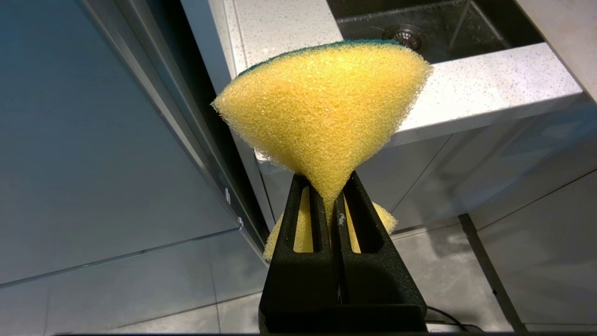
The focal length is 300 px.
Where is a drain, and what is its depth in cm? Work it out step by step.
Pixel: (405, 34)
Edges: (387, 28), (426, 43)
Apparent size = sqrt((426 - 387)^2 + (43 - 28)^2) = 42 px
Physical size ≈ 11.0 cm
Distance from the camera = focal length * physical size / apparent size = 300 * 11.0 / 42 = 78.6 cm
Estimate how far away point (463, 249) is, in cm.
109.1
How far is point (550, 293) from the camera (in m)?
0.798
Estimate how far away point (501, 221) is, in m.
0.878
